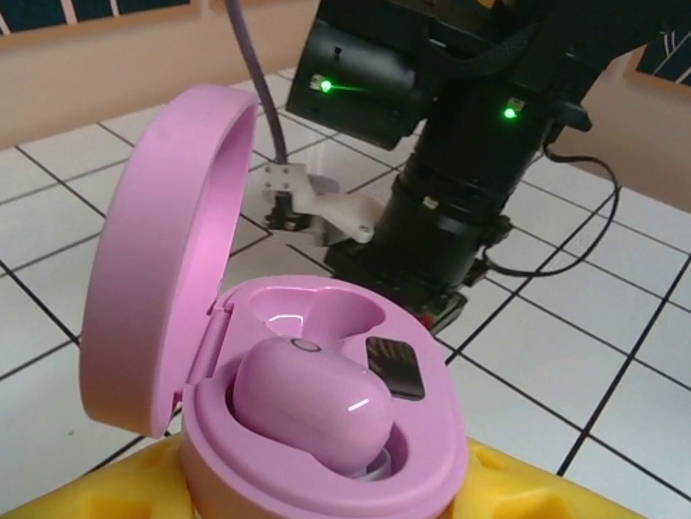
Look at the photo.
Is the empty socket at (314,310) less than 20 cm from the camera? Yes or no?
Answer:
yes
Range to the charging case at (327,494)? Measure in centimeters. Roughly is fine. Digits only.
Answer:
6
The seated earbud at (307,404) — depth? Measure in centimeters. Roughly is fine. Digits only.
Answer:
7
Has the point at (38,104) got more than 130 cm of space between it and the camera? Yes or no?
Answer:
no
How far does the camera sit from the point at (450,314)? Measure in centimeters. Roughly is fine. Digits only.
Answer:
31
